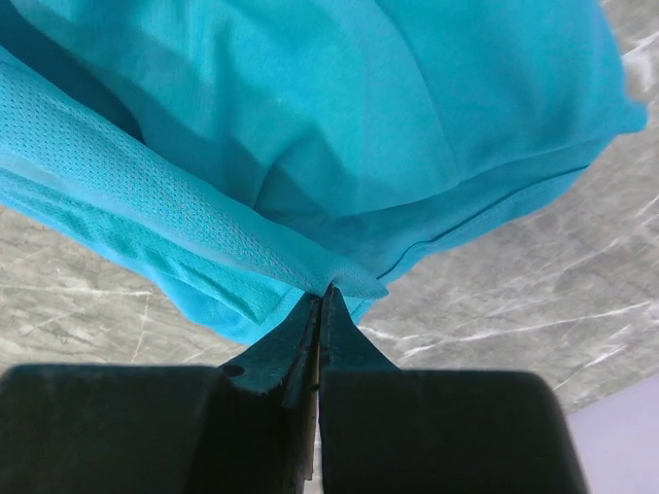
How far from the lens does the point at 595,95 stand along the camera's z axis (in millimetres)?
162

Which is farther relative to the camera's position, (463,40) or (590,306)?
(590,306)

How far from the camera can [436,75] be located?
0.515ft

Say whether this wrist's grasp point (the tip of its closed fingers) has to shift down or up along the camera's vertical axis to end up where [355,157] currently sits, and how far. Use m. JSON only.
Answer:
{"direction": "up", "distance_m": 0.056}

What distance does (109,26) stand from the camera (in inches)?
5.57

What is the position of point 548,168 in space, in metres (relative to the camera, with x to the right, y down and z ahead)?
(0.099, -0.036, 0.188)

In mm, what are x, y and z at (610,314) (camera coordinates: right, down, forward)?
(181, 46, 266)

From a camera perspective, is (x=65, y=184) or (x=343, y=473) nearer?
(x=343, y=473)

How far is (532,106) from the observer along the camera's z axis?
16.3 cm

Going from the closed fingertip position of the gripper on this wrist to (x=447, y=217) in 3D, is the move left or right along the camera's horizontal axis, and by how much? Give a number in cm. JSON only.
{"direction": "right", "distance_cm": 6.0}

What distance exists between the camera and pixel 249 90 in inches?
6.20

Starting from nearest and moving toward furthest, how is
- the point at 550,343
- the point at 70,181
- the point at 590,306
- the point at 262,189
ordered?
the point at 70,181
the point at 262,189
the point at 590,306
the point at 550,343

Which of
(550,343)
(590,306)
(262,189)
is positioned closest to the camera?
(262,189)

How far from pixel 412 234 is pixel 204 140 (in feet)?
0.351

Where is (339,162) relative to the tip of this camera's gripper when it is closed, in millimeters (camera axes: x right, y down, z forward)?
(6, -54, 26)

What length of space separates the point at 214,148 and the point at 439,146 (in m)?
0.094

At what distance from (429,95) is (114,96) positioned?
0.123 m

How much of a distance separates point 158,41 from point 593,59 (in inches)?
6.43

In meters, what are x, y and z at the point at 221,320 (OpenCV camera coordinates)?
(-0.061, 0.040, 0.213)

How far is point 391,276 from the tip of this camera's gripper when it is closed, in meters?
0.081

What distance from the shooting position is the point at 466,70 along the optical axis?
156 mm

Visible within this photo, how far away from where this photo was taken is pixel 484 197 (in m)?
0.196

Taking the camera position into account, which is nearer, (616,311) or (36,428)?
(36,428)

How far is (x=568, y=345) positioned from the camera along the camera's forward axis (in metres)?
0.285

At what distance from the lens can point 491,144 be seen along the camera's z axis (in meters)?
0.173

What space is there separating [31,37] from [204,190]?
0.079 m

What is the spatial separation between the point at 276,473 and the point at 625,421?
0.384 m
